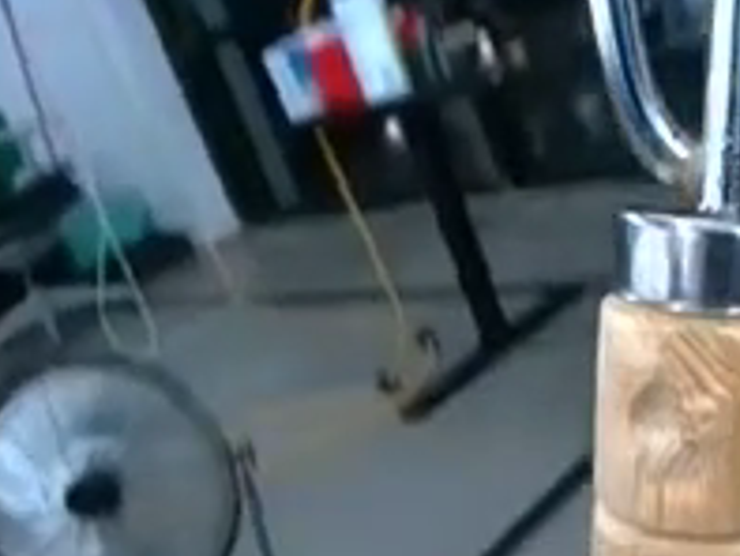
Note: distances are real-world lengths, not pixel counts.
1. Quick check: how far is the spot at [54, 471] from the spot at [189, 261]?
2794mm
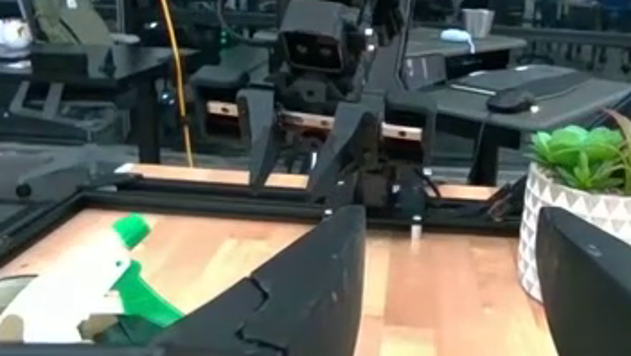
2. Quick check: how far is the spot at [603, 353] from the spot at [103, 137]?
3399mm
